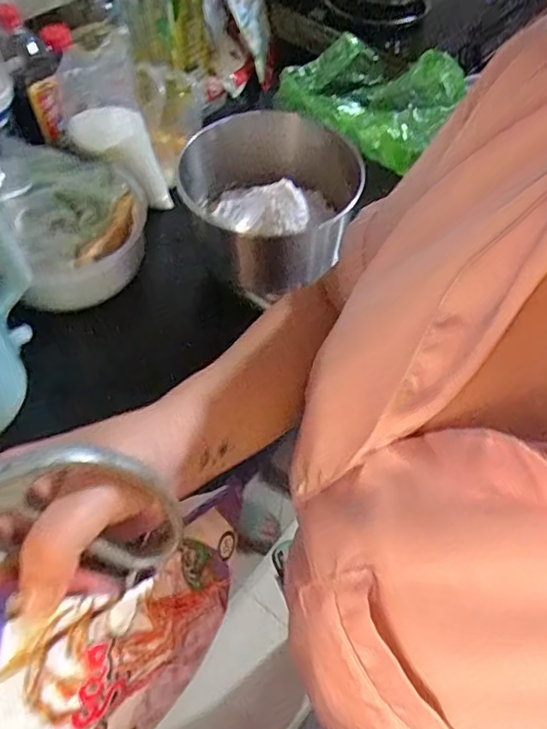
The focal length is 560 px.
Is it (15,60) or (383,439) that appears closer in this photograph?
(383,439)

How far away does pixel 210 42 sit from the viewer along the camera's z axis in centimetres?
90.3

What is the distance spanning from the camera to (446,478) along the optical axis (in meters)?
0.237

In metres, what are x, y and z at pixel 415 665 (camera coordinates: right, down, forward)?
(0.056, 0.118, 0.221)

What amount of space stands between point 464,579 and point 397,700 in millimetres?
66

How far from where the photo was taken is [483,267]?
245 millimetres

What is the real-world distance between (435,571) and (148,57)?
31.49 inches

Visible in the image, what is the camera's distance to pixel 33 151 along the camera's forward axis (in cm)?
70.0

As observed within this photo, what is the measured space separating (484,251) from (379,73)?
2.704ft

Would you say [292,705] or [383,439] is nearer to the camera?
[383,439]

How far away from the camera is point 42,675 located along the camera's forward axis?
218mm

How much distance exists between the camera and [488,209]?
0.249 m

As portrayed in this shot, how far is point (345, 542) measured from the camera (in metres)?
0.266

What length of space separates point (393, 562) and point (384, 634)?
0.028m

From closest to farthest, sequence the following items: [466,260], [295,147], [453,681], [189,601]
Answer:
1. [453,681]
2. [466,260]
3. [189,601]
4. [295,147]

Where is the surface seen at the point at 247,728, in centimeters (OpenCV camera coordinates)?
(-5.4, 74.9, 115.7)

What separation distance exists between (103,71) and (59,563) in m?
0.678

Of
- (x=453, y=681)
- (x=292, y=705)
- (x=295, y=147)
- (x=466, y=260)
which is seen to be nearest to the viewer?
(x=453, y=681)

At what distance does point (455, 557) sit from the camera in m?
0.218

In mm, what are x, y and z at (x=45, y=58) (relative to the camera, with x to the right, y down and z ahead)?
(-309, -414, 762)

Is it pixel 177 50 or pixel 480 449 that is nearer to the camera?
pixel 480 449

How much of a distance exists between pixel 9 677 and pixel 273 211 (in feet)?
1.857

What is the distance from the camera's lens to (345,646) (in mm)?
252
